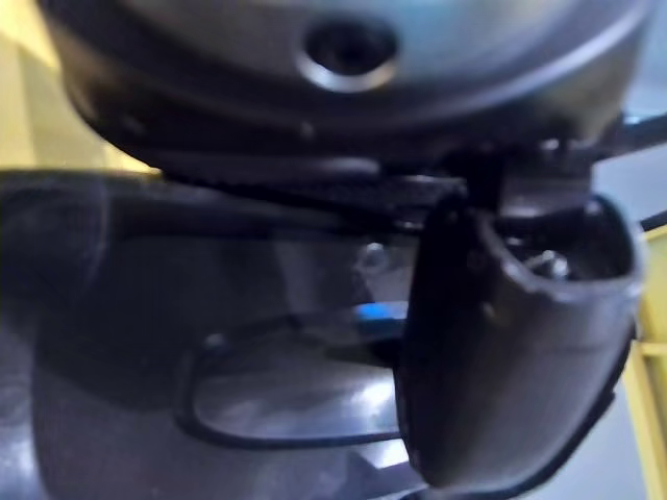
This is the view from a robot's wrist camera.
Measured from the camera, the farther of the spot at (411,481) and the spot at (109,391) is the spot at (411,481).
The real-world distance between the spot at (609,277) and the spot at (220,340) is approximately 73 mm.
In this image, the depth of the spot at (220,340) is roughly 72 mm.
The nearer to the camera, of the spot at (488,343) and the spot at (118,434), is the spot at (488,343).
